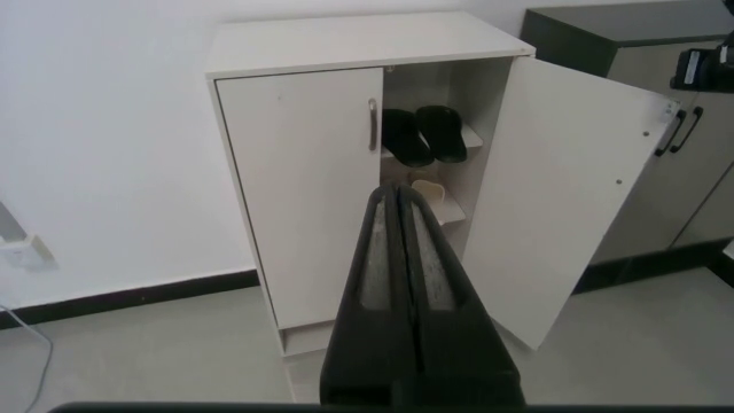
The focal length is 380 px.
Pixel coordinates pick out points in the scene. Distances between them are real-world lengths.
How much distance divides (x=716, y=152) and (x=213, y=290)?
5.113 feet

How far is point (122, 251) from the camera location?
112.6 centimetres

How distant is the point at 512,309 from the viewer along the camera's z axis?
995mm

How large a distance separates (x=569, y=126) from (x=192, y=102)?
0.819 metres

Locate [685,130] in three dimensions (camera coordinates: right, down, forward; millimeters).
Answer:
(785, -197, 912)

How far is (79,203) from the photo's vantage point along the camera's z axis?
3.276ft

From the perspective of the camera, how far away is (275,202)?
0.747 m

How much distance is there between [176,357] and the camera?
1.144 m

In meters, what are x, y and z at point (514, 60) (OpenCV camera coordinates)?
(0.282, -0.282, 0.704)

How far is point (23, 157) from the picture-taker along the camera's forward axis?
89.7 centimetres

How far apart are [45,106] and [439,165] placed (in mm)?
1006

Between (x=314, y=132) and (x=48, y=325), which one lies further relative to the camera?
(x=48, y=325)

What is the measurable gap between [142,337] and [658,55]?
154.1 cm

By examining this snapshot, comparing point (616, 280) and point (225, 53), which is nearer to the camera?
point (225, 53)

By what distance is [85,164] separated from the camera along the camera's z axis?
3.079 feet

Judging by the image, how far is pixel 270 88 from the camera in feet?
1.968

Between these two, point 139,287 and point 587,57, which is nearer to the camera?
point 587,57

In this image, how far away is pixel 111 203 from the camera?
3.347ft

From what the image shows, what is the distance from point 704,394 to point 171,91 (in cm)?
165.5

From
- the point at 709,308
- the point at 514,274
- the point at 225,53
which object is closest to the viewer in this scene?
the point at 225,53

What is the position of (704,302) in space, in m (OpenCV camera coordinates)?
(1.195, 0.321, 1.308)

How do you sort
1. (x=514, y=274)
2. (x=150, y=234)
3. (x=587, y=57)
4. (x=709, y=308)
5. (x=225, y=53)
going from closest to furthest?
(x=225, y=53) < (x=587, y=57) < (x=514, y=274) < (x=150, y=234) < (x=709, y=308)

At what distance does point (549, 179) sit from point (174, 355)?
1.148 m
